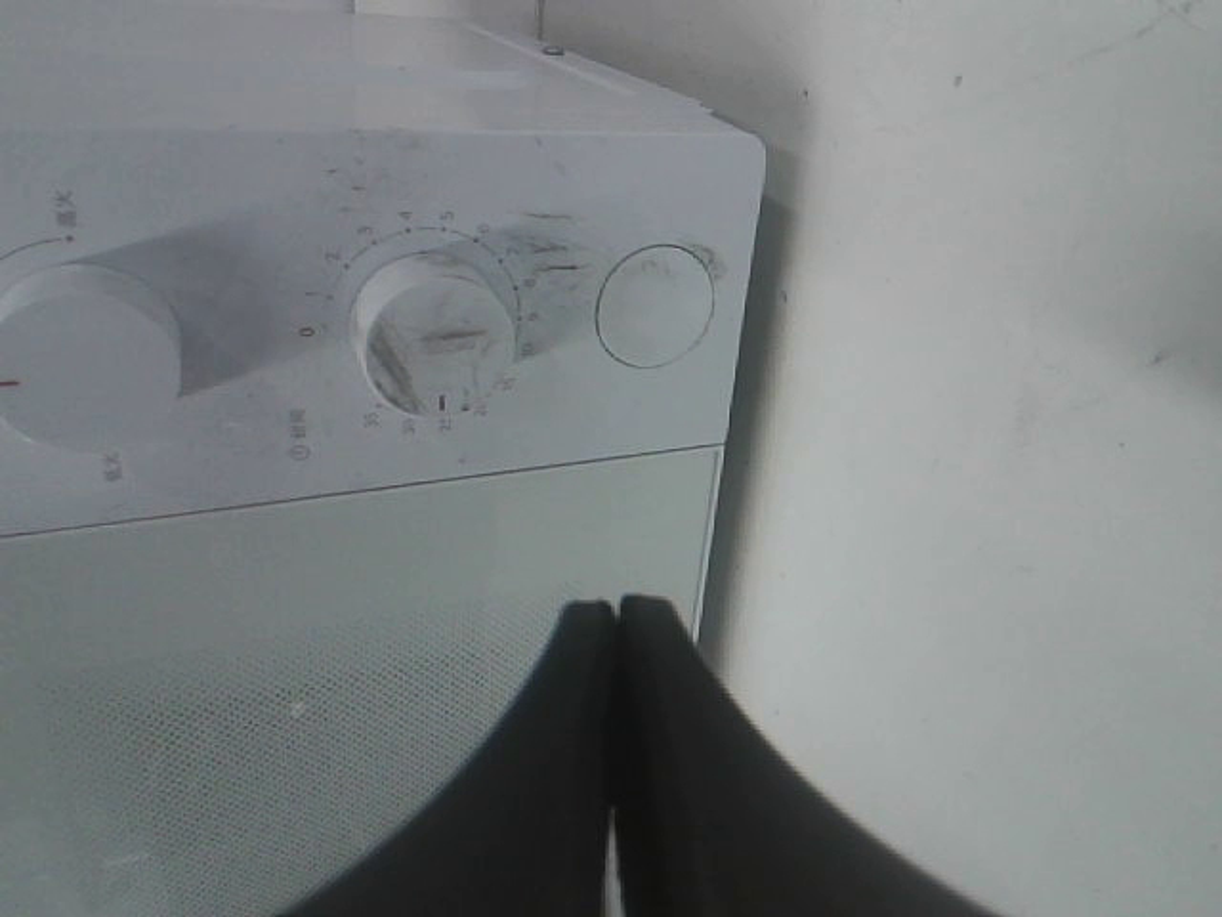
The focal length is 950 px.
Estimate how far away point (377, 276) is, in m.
0.225
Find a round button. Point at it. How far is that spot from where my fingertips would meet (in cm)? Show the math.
Where the fingertips would meet: pixel (612, 670), depth: about 12.0 cm
Round button: pixel (655, 300), depth: about 25.9 cm
Forward = object depth - fingertip depth = 25.9 - 12.0 = 13.9 cm
Right of the fingertips: about 1.2 cm
Down from the fingertips: about -6.4 cm
Total distance = sqrt(forward^2 + right^2 + down^2) = sqrt(13.9^2 + 1.2^2 + (-6.4)^2) = 15.3 cm
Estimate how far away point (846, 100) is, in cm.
24.7
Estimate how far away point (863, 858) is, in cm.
6.6
